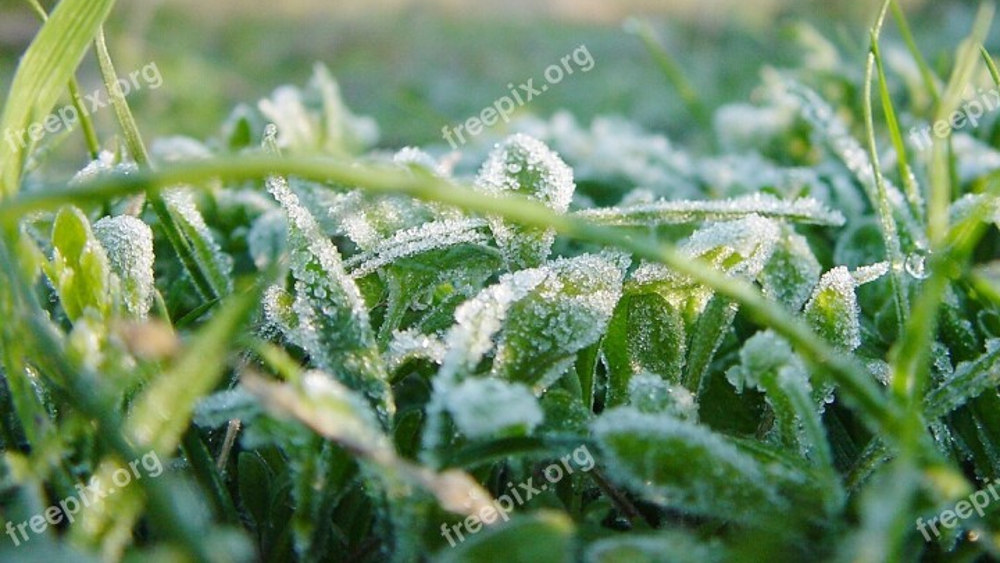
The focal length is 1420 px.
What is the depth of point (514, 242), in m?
0.18
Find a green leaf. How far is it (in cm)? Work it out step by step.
Position in the image: (692, 469)
Endpoints: (595, 433), (786, 499)
Apparent size = sqrt((786 - 595)^2 + (499 - 433)^2) = 202 px
Real size: about 2.1 cm
Distance from the camera = focal length * real size / apparent size = 1420 * 2.1 / 202 = 14.8 cm
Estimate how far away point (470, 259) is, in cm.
17.8
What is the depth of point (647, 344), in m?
0.17
